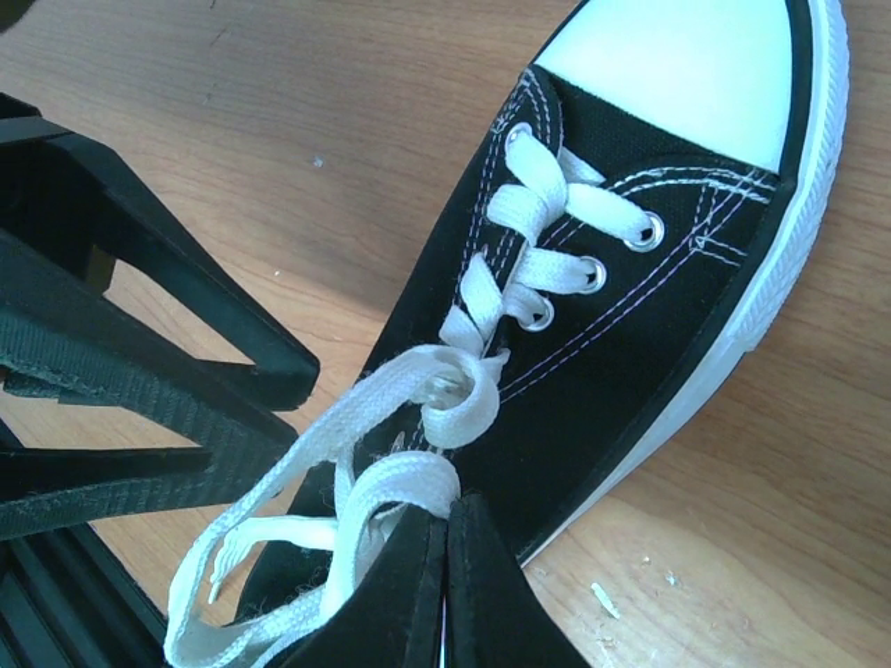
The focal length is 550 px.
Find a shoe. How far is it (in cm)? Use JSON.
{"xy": [617, 249], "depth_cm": 13.1}
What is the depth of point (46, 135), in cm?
11.9
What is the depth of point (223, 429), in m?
0.101
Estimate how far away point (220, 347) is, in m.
0.239
